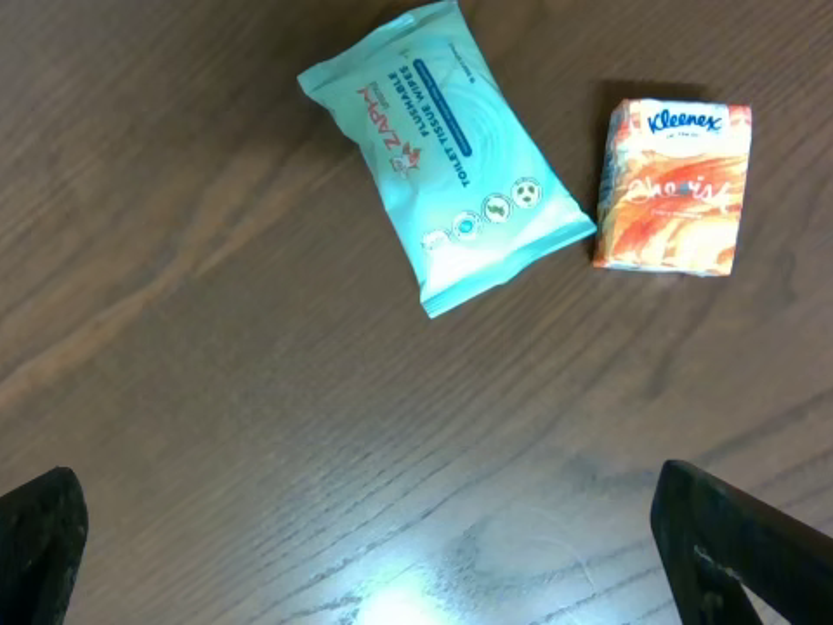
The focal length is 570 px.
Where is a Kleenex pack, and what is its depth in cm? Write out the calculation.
Pixel: (675, 188)
Endpoints: (667, 271), (679, 102)
Apparent span = √((679 - 667)² + (271 - 102)²) = 169 px
True span ≈ 7.3 cm
Distance from the camera = focal length × true span / apparent span = 570 × 7.3 / 169 = 24.6 cm
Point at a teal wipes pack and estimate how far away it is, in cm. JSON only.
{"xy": [443, 155], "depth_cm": 25.0}
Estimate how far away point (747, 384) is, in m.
0.262
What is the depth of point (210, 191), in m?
0.290
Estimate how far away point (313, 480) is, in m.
0.281
